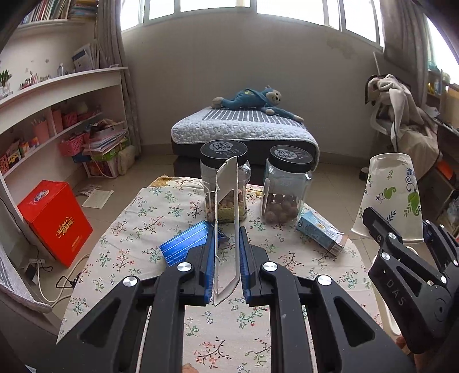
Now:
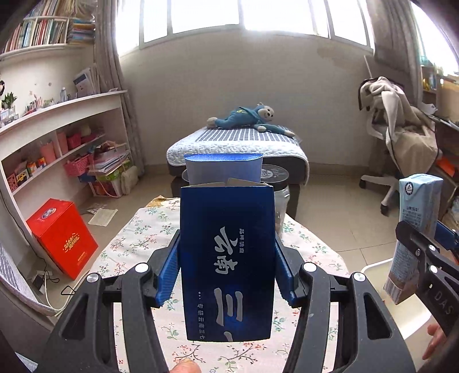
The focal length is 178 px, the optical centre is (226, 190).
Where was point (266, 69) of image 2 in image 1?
[275, 53]
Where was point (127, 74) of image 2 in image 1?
[129, 51]
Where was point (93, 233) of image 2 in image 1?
[88, 217]
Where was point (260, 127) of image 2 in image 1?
[268, 110]
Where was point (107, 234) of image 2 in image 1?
[101, 216]
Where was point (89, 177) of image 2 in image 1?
[83, 157]
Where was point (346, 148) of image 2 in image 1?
[349, 139]
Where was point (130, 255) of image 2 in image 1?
[134, 240]
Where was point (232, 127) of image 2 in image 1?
[239, 108]
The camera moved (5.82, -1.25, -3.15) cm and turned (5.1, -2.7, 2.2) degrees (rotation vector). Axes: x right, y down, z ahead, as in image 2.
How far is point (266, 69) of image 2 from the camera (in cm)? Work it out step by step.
Match in image 1: (275, 53)
Lens distortion: too large to triangulate
Depth by eye ≈ 93.1 cm
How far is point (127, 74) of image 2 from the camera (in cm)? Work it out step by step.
Match in image 1: (129, 51)
Lens distortion: too large to triangulate
Depth by eye ≈ 100.2 cm
